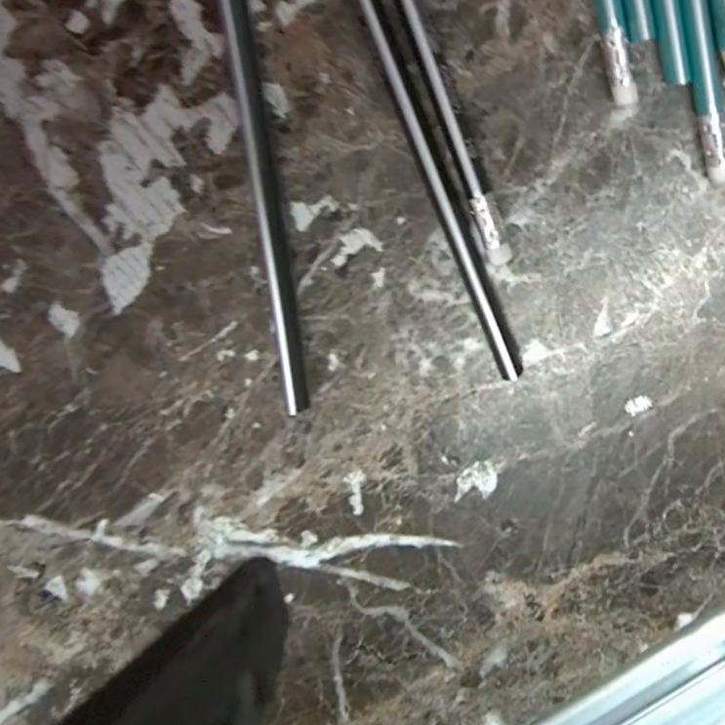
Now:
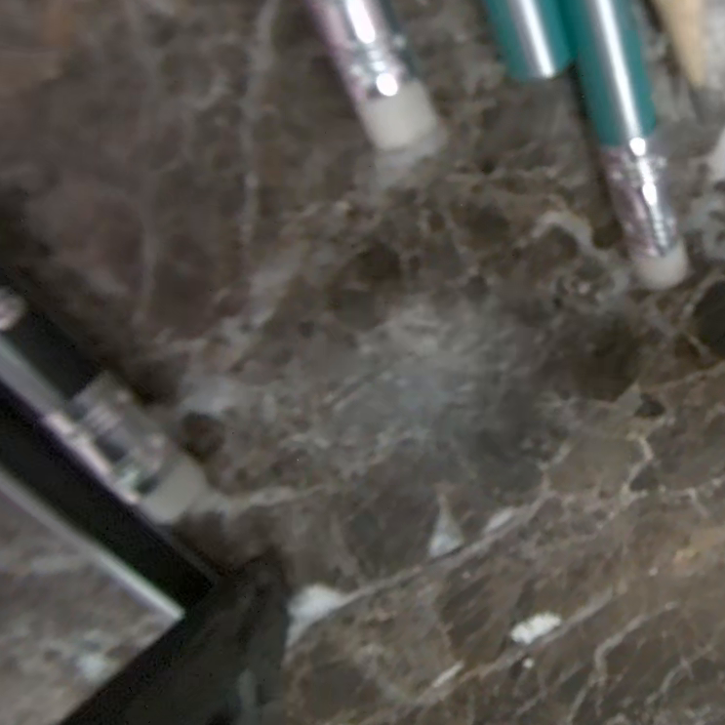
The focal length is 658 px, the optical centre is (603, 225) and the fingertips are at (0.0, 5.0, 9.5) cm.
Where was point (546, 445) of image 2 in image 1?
[659, 276]
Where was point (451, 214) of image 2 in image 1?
[634, 144]
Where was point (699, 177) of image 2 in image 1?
out of view
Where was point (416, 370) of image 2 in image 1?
[607, 219]
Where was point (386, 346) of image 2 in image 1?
[597, 204]
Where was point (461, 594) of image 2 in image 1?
[603, 367]
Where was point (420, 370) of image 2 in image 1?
[609, 220]
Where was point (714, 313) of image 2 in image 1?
out of view
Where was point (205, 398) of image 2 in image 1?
[518, 217]
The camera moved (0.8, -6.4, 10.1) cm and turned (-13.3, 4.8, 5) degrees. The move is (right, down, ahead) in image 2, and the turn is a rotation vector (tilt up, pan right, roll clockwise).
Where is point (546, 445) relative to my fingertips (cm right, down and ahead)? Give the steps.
Same point in image 1: (659, 276)
Lens distortion: small
With the camera's turn undone = (659, 276) rotated by (13.3, -4.8, -5) degrees = (601, 120)
Parallax in y = 120 − 445 = -325 px
Pixels from centre = 120 − 225 = -105 px
Depth = (focal length × move down − pixels from centre × move ahead) ÷ parallax = (658 × (-6.4) − (-105) × 10.1) ÷ (-325) = (-4211.2 − (-1060.5)) ÷ (-325) = -3150.7 ÷ (-325) = 9.7 cm
Right of the camera ≈ -0.8 cm
Down from the camera ≈ 3.0 cm
From the fingertips = (right, down, depth) − fingertips = (-0.8, 3.0, 9.7) − (0.0, 5.0, 9.5) = (-0.8, -2.0, 0.2) cm
Between the fingers? maybe
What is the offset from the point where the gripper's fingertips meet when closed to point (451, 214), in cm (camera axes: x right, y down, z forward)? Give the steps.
Same point in image 1: (634, 144)
Lens distortion: small
With the camera's turn undone = (634, 144) rotated by (13.3, -4.8, -5) degrees = (564, -19)
Parallax in y = -19 − 214 = -233 px
Pixels from centre = -19 − 225 = -244 px
Depth = (focal length × move down − pixels from centre × move ahead) ÷ parallax = (658 × (-6.4) − (-244) × 10.1) ÷ (-233) = (-4211.2 − (-2464.4)) ÷ (-233) = -1746.8 ÷ (-233) = 7.5 cm
Right of the camera = (x − centre x) × depth ÷ focal length = (451 − 603) × 7.5 ÷ 658 = -1.7 cm
Down from the camera = (y − centre y) × depth ÷ focal length = (214 − 225) × 7.5 ÷ 658 = -0.1 cm
From the fingertips = (right, down, depth) − fingertips = (-1.7, -0.1, 7.5) − (0.0, 5.0, 9.5) = (-1.7, -5.1, -2.0) cm
Between the fingers? no
